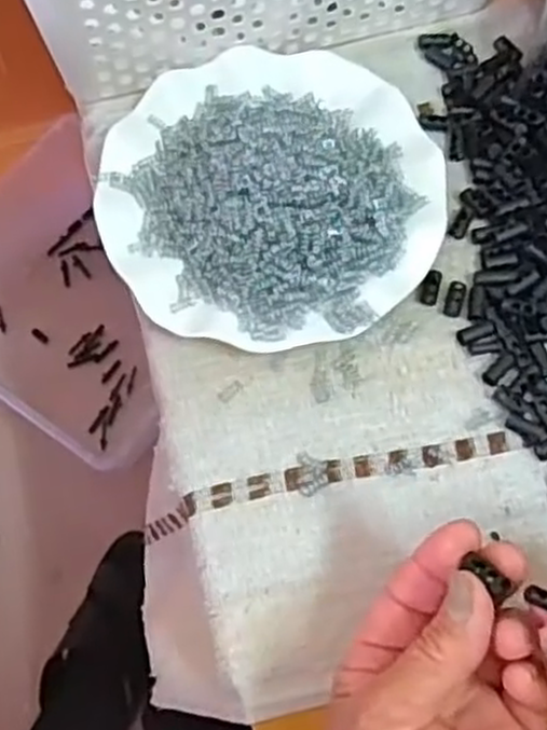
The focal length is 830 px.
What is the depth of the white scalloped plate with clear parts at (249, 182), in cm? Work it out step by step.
Edges: (93, 200), (447, 200)
Physical span ≈ 18.7 cm
Span in the image = 447 − 93 = 354 px
Depth = focal length × physical span ÷ span in the image = 830 × 18.7 ÷ 354 = 43.8 cm
